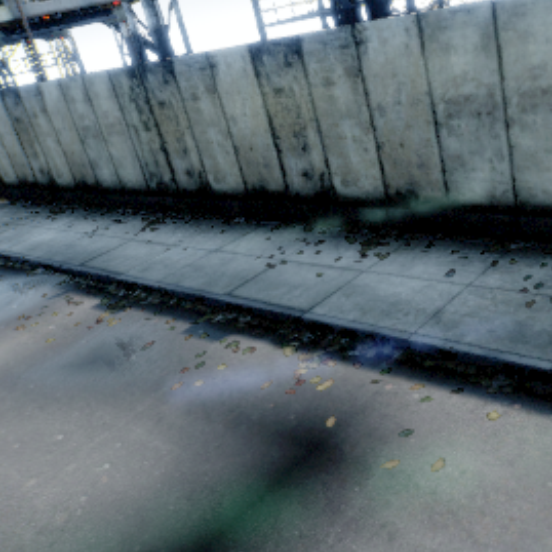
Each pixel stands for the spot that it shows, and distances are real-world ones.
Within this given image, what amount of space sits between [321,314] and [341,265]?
1.64 meters

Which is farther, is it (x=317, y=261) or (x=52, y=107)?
(x=52, y=107)

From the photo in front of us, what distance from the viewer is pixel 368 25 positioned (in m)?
9.87

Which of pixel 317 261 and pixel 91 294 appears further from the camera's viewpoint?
pixel 91 294

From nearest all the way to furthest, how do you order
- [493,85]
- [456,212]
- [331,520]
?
[331,520] < [493,85] < [456,212]

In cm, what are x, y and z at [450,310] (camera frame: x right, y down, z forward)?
(226, 45, 820)

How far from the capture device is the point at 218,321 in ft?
33.7

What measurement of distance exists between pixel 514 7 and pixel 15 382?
8.73 metres

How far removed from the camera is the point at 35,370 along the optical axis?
10.4 m

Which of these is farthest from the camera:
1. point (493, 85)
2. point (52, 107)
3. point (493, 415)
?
point (52, 107)

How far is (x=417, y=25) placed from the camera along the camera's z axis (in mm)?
9262

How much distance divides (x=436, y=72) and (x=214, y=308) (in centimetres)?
497

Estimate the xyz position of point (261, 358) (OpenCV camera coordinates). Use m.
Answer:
(-0.15, 1.09, 8.83)

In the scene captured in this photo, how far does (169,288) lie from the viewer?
11.6 meters

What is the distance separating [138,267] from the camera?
1302 centimetres

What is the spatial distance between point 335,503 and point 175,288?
6.25 m

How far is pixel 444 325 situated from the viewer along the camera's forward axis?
791 cm

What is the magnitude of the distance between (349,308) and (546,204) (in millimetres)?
3193

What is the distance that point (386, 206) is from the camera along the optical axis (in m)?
11.2

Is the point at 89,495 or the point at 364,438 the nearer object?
the point at 364,438

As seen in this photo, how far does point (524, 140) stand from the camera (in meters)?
8.83

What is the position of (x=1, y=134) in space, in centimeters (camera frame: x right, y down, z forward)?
(-824, -432, 2117)

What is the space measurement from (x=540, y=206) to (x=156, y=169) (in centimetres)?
952
